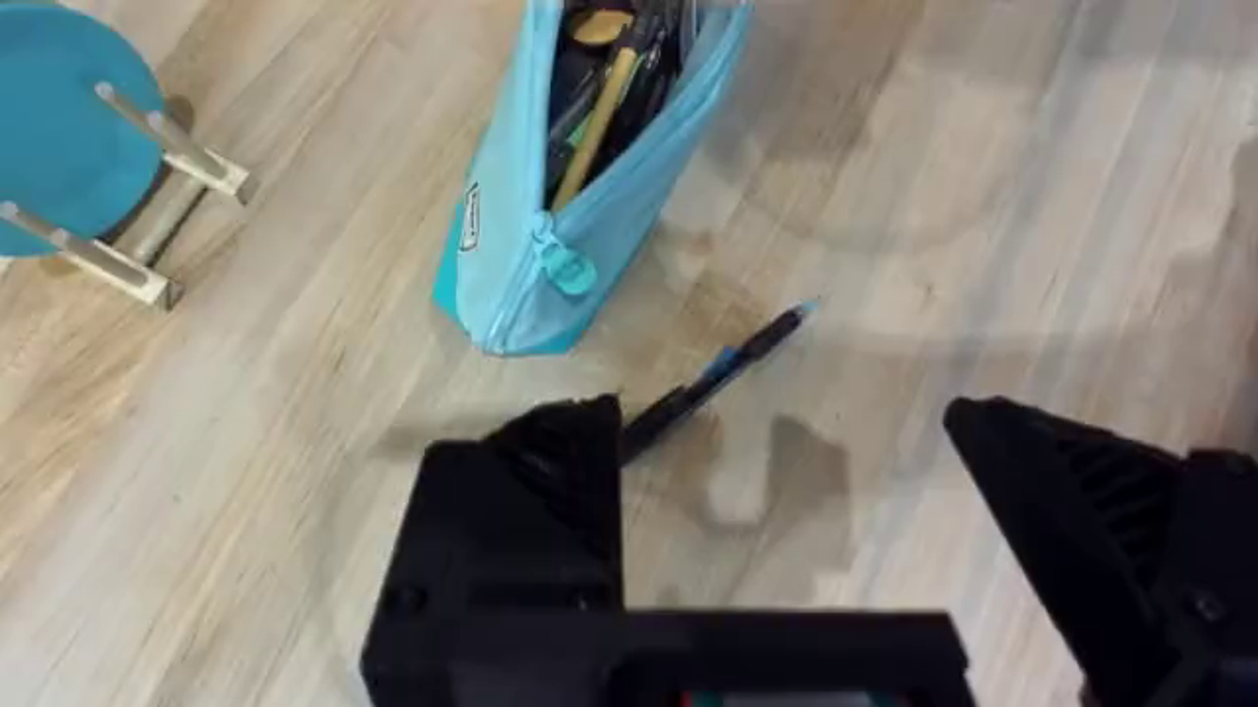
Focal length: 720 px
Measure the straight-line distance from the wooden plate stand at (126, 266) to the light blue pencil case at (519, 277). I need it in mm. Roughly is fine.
around 199 mm

